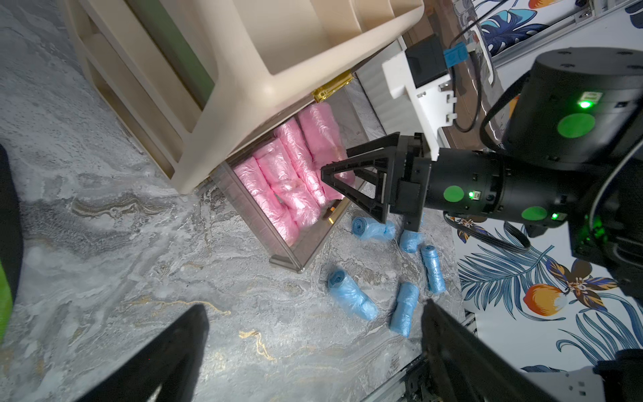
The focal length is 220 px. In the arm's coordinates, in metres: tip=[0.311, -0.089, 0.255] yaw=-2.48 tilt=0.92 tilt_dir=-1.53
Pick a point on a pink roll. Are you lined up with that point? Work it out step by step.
Pink roll: pixel (248, 172)
Going straight down, the gripper lands at: (198, 272)
Offset right in the image ≈ 0.021 m
Offset up in the image ≈ 0.103 m
Image right, in the arm's axes = (cos(yaw), sin(yaw)) = (cos(-2.48), sin(-2.48)) = (-0.789, -0.614)
Image up, in the arm's axes = (-sin(yaw), cos(yaw)) = (0.614, -0.789)
Move = offset right × image right + offset up × image up = 0.021 × (-0.789, -0.614) + 0.103 × (0.614, -0.789) = (0.047, -0.094) m
Goal = tip + move = (0.311, -0.089) + (0.047, -0.094) = (0.358, -0.183) m
Distance to move = √(0.047² + (-0.094)²) = 0.105 m
Lined up (within 0.02 m)? 0.105 ≥ 0.02, so no
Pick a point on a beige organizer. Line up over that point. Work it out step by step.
Beige organizer: pixel (222, 85)
Going straight down, the gripper lands at: (198, 272)
Offset right in the image ≈ -0.046 m, ignoring height (the point only appears right of the landing spot because of the viewpoint)
Offset up in the image ≈ 0.085 m
Image right, in the arm's axes = (cos(yaw), sin(yaw)) = (cos(-2.48), sin(-2.48)) = (-0.789, -0.614)
Image up, in the arm's axes = (-sin(yaw), cos(yaw)) = (0.614, -0.789)
Move = offset right × image right + offset up × image up = -0.046 × (-0.789, -0.614) + 0.085 × (0.614, -0.789) = (0.088, -0.039) m
Goal = tip + move = (0.311, -0.089) + (0.088, -0.039) = (0.399, -0.128) m
Distance to move = √(0.088² + (-0.039)²) = 0.096 m
Lined up to begin with (within 0.02 m)? 0.096 ≥ 0.02, so no
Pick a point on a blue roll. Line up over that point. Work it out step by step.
Blue roll: pixel (353, 300)
Going straight down, the gripper lands at: (198, 272)
Offset right in the image ≈ 0.241 m
Offset up in the image ≈ -0.056 m
Image right, in the arm's axes = (cos(yaw), sin(yaw)) = (cos(-2.48), sin(-2.48)) = (-0.789, -0.614)
Image up, in the arm's axes = (-sin(yaw), cos(yaw)) = (0.614, -0.789)
Move = offset right × image right + offset up × image up = 0.241 × (-0.789, -0.614) + (-0.056) × (0.614, -0.789) = (-0.225, -0.104) m
Goal = tip + move = (0.311, -0.089) + (-0.225, -0.104) = (0.086, -0.193) m
Distance to move = √((-0.225)² + (-0.104)²) = 0.248 m
Lined up to begin with (within 0.02 m)? 0.248 ≥ 0.02, so no
